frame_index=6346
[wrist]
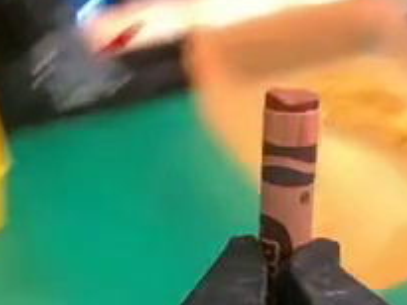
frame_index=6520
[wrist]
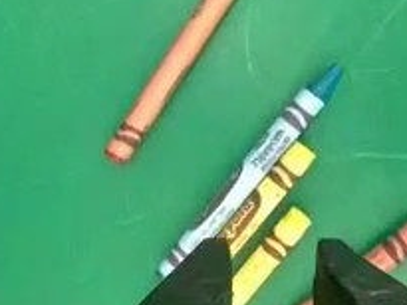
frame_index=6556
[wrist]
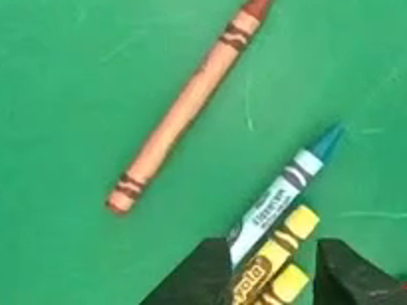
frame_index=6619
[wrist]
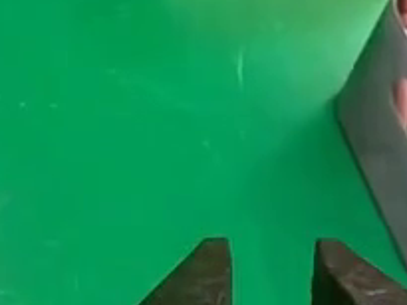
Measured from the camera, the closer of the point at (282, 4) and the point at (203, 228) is the point at (203, 228).
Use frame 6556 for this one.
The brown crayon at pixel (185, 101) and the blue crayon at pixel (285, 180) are 0.041m apart.
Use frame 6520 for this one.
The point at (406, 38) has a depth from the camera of 0.196m.
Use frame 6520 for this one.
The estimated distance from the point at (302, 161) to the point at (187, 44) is 0.051m.
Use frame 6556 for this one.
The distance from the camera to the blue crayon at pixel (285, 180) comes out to 0.204m.
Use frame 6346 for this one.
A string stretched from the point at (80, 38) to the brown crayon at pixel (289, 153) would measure 0.503m.
